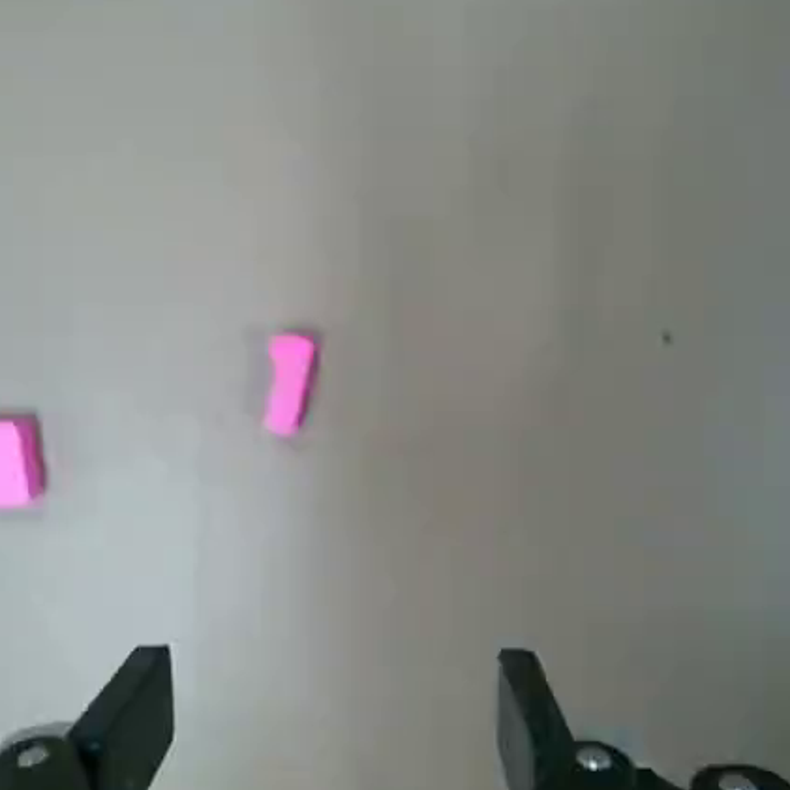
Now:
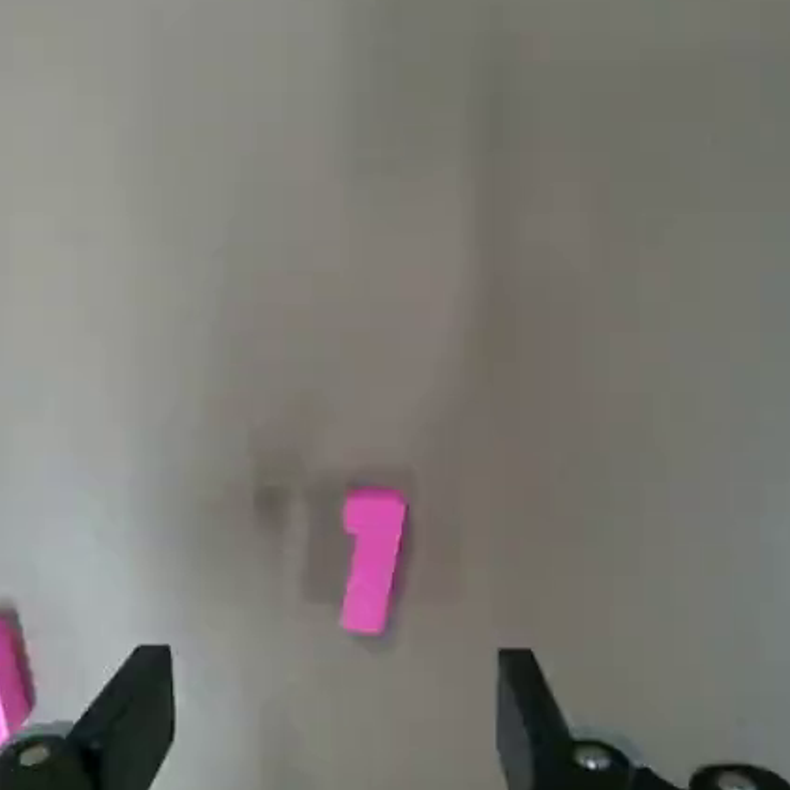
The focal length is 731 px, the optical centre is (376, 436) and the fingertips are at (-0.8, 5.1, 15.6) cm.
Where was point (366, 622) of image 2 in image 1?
[282, 424]
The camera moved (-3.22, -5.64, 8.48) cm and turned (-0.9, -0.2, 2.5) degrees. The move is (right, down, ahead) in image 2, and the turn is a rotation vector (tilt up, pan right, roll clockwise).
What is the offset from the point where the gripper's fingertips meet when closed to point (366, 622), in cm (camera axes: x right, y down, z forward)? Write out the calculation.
In image 1: (282, 424)
Lens distortion: small
With the camera's turn undone = (282, 424) rotated by (0.9, 0.2, -2.5) degrees = (284, 417)
Parallax in y = 417 - 622 = -205 px
Pixels from centre = 417 - 436 = -19 px
Depth = (focal length · move down - pixels from centre · move ahead) / parallax = (731 · (-5.64) - (-19) · 8.48) / (-205) = (-4122.84 - (-161.12)) / (-205) = -3961.72 / (-205) = 19.3 cm
Right of the camera = (x - centre x) · depth / focal length = (366 - 376) · 19.3 / 731 = -0.3 cm
Down from the camera = (y - centre y) · depth / focal length = (622 - 436) · 19.3 / 731 = 4.9 cm
Offset = (right, down, depth) - fingertips = (-0.3, 4.9, 19.3) - (-0.8, 5.1, 15.6) = (0.5, -0.2, 3.7) cm
Between the fingers? no
